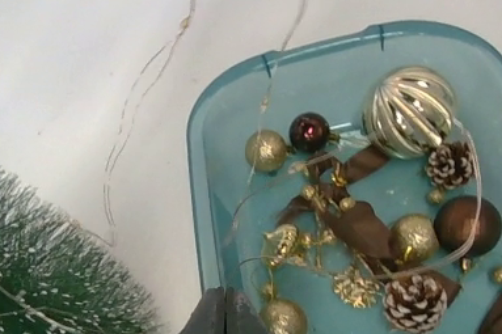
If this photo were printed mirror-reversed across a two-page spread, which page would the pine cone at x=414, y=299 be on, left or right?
left
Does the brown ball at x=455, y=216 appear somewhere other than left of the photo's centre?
yes
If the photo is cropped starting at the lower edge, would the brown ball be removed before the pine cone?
no
